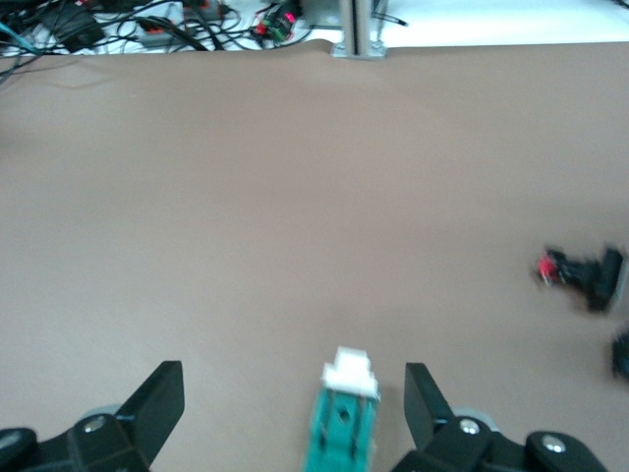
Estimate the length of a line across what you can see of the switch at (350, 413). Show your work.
Actual size ≈ 4.4 cm
Edges: (313, 407), (375, 418)
Size in pixels = √((375 - 313)² + (418 - 407)²) = 63 px
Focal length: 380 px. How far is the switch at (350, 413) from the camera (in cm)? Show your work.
Depth = focal length · actual size / size in pixels = 380 · 4.4 / 63 = 26.5 cm
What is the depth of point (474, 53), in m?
0.559
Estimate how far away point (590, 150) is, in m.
0.429
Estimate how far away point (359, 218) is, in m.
0.419
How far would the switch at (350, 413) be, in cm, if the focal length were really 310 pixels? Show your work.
Depth = focal length · actual size / size in pixels = 310 · 4.4 / 63 = 21.7 cm
